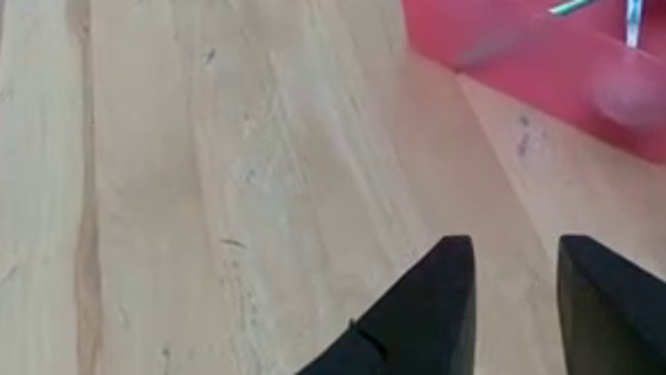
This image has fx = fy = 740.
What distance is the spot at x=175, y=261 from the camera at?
33.5 cm
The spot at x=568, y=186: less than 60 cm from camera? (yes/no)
Yes
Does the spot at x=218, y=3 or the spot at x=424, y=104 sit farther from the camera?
The spot at x=218, y=3
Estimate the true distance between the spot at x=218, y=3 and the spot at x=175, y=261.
18.2 cm
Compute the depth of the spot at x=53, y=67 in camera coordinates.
41.9 cm
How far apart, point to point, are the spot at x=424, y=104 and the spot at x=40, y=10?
23.2 cm
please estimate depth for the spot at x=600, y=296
8.1 cm
